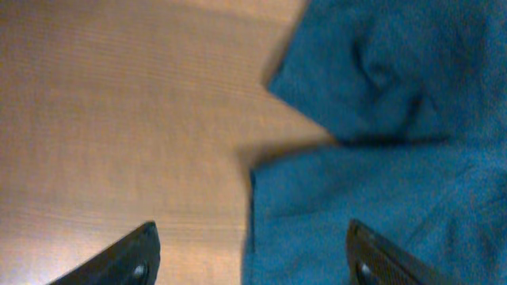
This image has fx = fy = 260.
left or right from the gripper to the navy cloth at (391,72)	right
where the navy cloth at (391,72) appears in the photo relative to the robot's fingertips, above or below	above
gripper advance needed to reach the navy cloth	26 cm
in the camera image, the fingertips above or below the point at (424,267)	above
